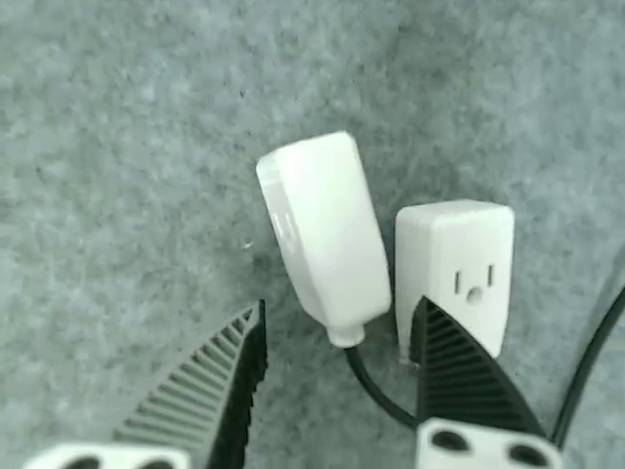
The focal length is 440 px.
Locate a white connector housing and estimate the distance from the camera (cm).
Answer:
(322, 230), 11.4 cm

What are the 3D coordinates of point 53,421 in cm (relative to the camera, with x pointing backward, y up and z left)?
(-12.3, -5.2, 7.2)

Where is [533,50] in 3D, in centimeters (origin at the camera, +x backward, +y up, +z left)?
(-15.5, 6.5, -7.8)

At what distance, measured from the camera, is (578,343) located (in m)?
0.168

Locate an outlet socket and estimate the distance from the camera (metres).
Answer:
(460,268), 0.128 metres

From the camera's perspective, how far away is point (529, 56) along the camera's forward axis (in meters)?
0.155

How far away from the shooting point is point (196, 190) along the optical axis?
130 millimetres

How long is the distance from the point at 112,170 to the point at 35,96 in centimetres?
2.7

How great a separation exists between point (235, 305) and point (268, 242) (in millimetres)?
21

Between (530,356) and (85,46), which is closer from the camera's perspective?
(85,46)

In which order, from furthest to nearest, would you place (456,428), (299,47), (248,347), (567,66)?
(567,66) → (299,47) → (248,347) → (456,428)

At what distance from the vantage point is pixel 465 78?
0.149 meters

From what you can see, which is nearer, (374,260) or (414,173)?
(374,260)

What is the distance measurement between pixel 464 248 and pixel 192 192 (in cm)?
8.0

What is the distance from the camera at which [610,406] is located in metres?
0.174

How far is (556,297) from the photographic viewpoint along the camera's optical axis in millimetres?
164

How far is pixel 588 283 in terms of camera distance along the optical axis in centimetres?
16.7

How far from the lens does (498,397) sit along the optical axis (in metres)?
0.085

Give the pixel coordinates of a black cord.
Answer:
[376, 392]

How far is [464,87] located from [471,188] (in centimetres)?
3.4
